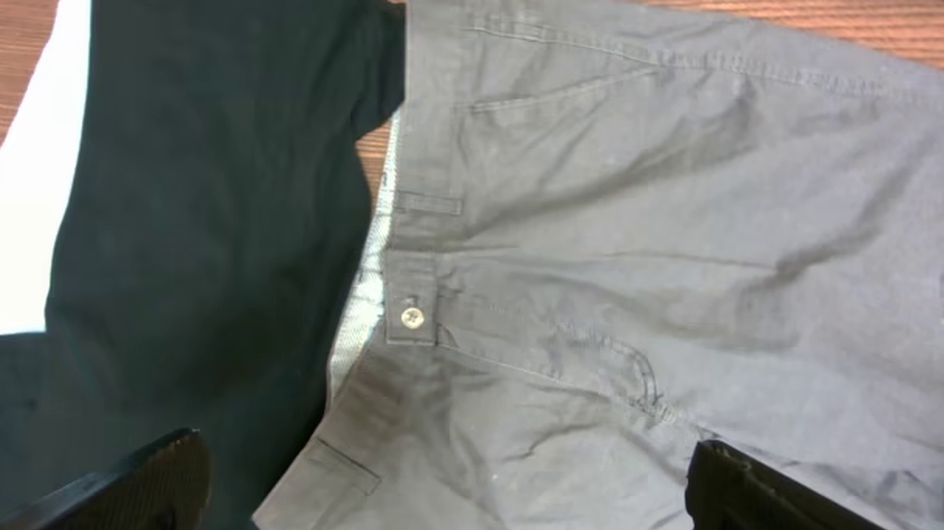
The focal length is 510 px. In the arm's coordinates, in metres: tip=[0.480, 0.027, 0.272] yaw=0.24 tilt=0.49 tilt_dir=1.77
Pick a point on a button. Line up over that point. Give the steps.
Button: at (413, 318)
Going straight down, the gripper lands at: (442, 339)
Offset right in the image ≈ -0.022 m
Offset up in the image ≈ 0.015 m
Image right, in the arm's axes = (cos(yaw), sin(yaw)) = (cos(0.24), sin(0.24)) = (0.971, 0.238)
Image up, in the arm's axes = (-sin(yaw), cos(yaw)) = (-0.238, 0.971)
Move = offset right × image right + offset up × image up = -0.022 × (0.971, 0.238) + 0.015 × (-0.238, 0.971) = (-0.025, 0.009) m
Target = tip + move = (0.480, 0.027) + (-0.025, 0.009) = (0.455, 0.036) m
Length of the move = √((-0.025)² + 0.009²) = 0.027 m
Lined up already (within 0.02 m)? 0.027 ≥ 0.02, so no
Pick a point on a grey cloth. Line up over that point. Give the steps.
Grey cloth: at (664, 256)
Going straight down, the gripper lands at: (442, 339)
Offset right in the image ≈ 0.166 m
Offset up in the image ≈ 0.062 m
Image right, in the arm's axes = (cos(yaw), sin(yaw)) = (cos(0.24), sin(0.24)) = (0.971, 0.238)
Image up, in the arm's axes = (-sin(yaw), cos(yaw)) = (-0.238, 0.971)
Move = offset right × image right + offset up × image up = 0.166 × (0.971, 0.238) + 0.062 × (-0.238, 0.971) = (0.146, 0.100) m
Target = tip + move = (0.480, 0.027) + (0.146, 0.100) = (0.626, 0.127) m
Length of the move = √(0.146² + 0.100²) = 0.177 m
Lined up already (within 0.02 m)? 0.177 ≥ 0.02, so no
